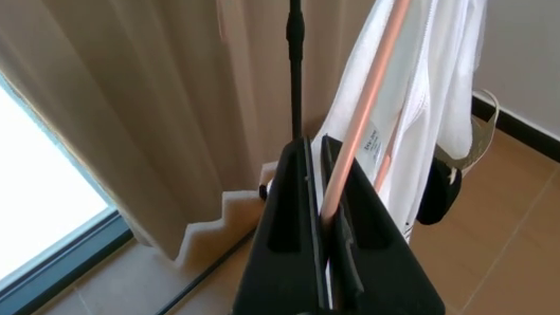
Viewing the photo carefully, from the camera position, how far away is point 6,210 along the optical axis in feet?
3.287

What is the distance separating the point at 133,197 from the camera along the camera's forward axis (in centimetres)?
88.1

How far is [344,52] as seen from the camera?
1161 mm

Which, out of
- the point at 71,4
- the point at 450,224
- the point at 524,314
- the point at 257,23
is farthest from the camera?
the point at 450,224

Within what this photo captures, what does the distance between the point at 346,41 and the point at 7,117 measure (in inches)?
38.00

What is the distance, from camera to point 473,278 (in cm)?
111.8

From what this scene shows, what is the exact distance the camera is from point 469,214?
1.268m

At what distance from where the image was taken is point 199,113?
3.154ft

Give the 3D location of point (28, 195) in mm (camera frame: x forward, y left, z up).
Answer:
(1019, 736, -110)

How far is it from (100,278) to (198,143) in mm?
605

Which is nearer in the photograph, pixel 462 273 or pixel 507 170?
pixel 462 273

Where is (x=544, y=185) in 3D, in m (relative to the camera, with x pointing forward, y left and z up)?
(1.329, -1.049, -0.111)

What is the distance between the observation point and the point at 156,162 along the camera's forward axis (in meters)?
0.928

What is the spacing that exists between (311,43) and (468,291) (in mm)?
932

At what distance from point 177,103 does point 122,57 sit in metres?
0.202

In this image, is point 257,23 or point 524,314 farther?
point 524,314

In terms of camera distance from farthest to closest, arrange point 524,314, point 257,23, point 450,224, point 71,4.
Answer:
1. point 450,224
2. point 524,314
3. point 257,23
4. point 71,4

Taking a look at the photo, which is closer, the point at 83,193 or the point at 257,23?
the point at 257,23

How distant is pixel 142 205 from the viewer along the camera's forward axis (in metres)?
0.923

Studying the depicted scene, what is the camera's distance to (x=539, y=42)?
1.207 m

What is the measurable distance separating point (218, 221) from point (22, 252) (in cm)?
62.5

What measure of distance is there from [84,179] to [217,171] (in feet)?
1.385

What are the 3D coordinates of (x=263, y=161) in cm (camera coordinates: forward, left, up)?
(122.7, 6.0, -1.3)
